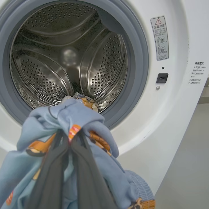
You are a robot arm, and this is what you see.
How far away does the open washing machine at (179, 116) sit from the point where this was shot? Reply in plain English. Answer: Looking through the camera, the open washing machine at (179, 116) is about 38.0 centimetres away.
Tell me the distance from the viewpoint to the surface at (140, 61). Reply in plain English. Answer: Seen from the camera, the surface at (140, 61) lies at a depth of 30.8 centimetres.
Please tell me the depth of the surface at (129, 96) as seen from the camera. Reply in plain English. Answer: The camera is separated from the surface at (129, 96) by 34.7 centimetres.
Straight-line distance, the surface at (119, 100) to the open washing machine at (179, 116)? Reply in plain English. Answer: The 3D distance between the surface at (119, 100) and the open washing machine at (179, 116) comes to 14.2 centimetres.
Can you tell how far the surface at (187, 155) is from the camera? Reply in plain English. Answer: The camera's distance to the surface at (187, 155) comes out to 78.3 centimetres.
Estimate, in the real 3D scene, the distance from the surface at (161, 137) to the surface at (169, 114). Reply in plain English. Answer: The direct distance between the surface at (161, 137) and the surface at (169, 114) works out to 6.8 centimetres.
